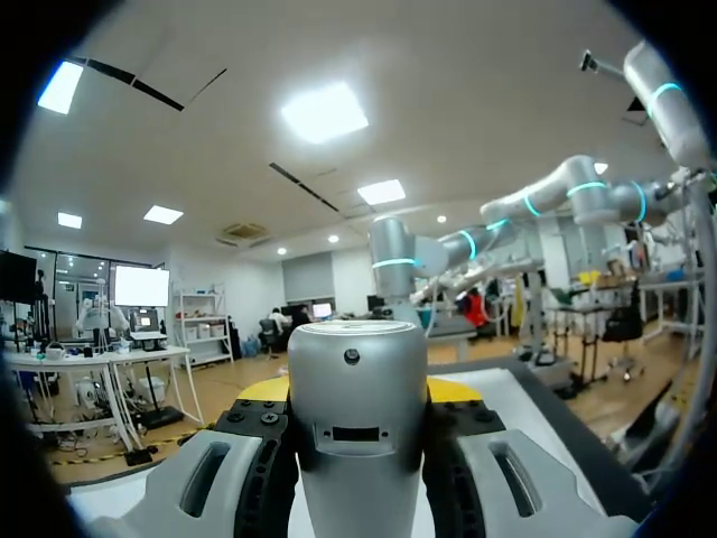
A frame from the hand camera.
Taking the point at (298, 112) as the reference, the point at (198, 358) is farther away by 2.11 meters.
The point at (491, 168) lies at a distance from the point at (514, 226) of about 2.72 meters.
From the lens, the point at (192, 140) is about 1.55 meters away.
